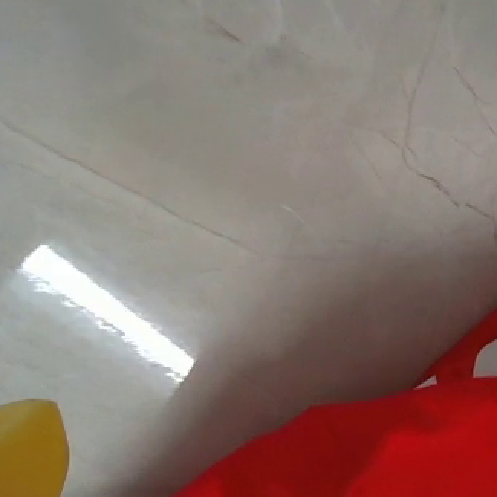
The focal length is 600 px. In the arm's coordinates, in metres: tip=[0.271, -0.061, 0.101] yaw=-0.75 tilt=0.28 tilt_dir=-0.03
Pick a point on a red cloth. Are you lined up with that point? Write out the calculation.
Red cloth: at (445, 476)
Going straight down, the gripper lands at: (251, 251)
Error right in the picture ~ 0.040 m
Error up in the picture ~ -0.045 m
Picture right, in the arm's axes = (cos(yaw), sin(yaw)) = (cos(-0.75), sin(-0.75)) = (0.732, -0.682)
Picture up, in the arm's axes = (-sin(yaw), cos(yaw)) = (0.682, 0.732)
Move = error right * picture right + error up * picture up = 0.040 * (0.732, -0.682) + (-0.045) * (0.682, 0.732) = (-0.001, -0.060) m
Target = tip + move = (0.271, -0.061) + (-0.001, -0.060) = (0.270, -0.121) m
Distance to move = sqrt((-0.001)**2 + (-0.060)**2) = 0.060 m
Lined up (within 0.02 m)? 0.060 >= 0.02, so no
